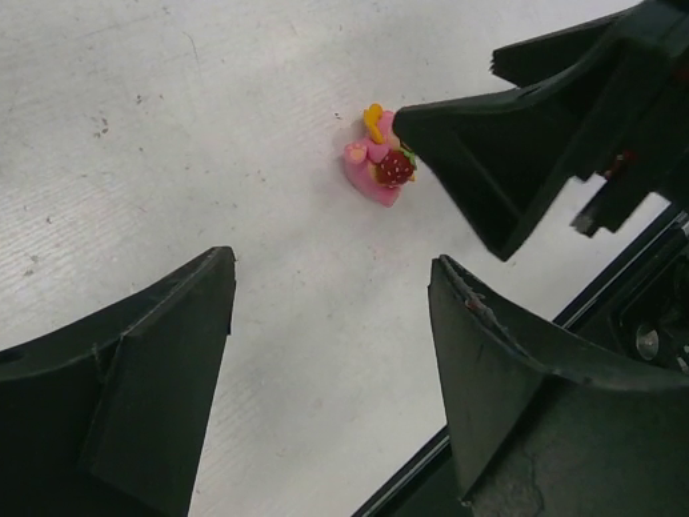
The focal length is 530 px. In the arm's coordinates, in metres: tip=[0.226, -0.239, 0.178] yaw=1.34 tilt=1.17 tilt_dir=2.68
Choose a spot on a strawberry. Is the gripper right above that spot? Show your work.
Strawberry: at (396, 169)
Where the gripper would land: (204, 291)
Offset right in the image: about 0.102 m
Offset up in the image: about 0.075 m
Image right, in the arm's axes = (cos(yaw), sin(yaw)) = (cos(1.34), sin(1.34)) = (0.229, 0.973)
Image up, in the arm's axes = (-sin(yaw), cos(yaw)) = (-0.973, 0.229)
Move = offset right * image right + offset up * image up = 0.102 * (0.229, 0.973) + 0.075 * (-0.973, 0.229) = (-0.050, 0.116) m
Goal = tip + move = (0.226, -0.239) + (-0.050, 0.116) = (0.176, -0.123) m
Length of the move = sqrt((-0.050)^2 + 0.116^2) = 0.126 m
Lined up (within 0.02 m)? 0.126 >= 0.02, so no
